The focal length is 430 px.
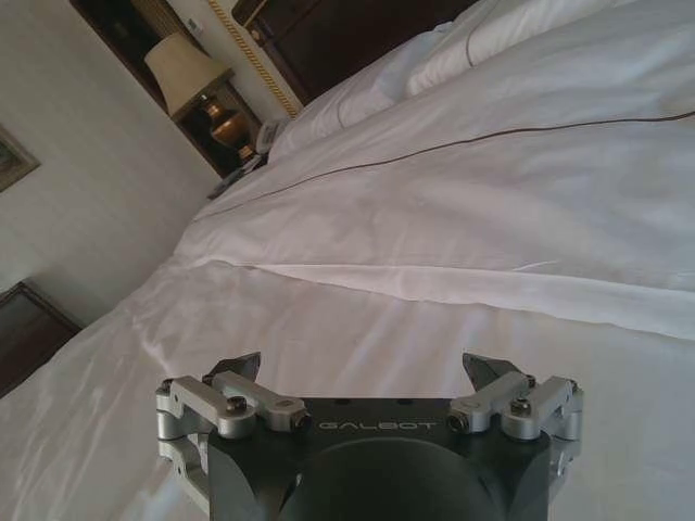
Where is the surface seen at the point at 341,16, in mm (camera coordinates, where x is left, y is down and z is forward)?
(6, -931, 1593)

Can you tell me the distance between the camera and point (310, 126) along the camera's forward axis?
1.562 meters

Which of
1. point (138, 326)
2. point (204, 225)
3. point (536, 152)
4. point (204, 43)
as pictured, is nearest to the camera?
point (536, 152)

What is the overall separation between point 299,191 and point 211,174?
3.078 meters

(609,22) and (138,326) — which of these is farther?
(138,326)

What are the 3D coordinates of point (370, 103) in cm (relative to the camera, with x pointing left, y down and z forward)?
(-8.2, -47.4, 125.9)

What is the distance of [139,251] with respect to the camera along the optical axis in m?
3.303

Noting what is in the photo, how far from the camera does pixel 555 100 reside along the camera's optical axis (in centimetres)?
42.7

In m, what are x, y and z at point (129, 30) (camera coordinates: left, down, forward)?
(1.561, -1.703, 3.082)

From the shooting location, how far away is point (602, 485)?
20.8cm

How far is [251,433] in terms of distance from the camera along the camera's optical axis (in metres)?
0.120

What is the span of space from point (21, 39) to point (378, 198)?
11.667ft

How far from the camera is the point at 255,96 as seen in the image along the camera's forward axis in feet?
7.883

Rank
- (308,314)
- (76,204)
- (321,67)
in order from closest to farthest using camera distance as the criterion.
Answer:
(308,314) → (321,67) → (76,204)

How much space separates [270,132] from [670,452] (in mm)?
2160

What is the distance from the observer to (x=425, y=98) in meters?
0.653

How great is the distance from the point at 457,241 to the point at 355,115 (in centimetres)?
105.5

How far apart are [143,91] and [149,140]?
379 millimetres

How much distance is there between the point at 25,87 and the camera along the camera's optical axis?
9.496 feet

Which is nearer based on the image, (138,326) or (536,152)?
(536,152)

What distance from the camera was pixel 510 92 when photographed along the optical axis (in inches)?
19.20

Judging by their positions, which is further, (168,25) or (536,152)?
(168,25)

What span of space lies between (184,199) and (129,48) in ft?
3.799
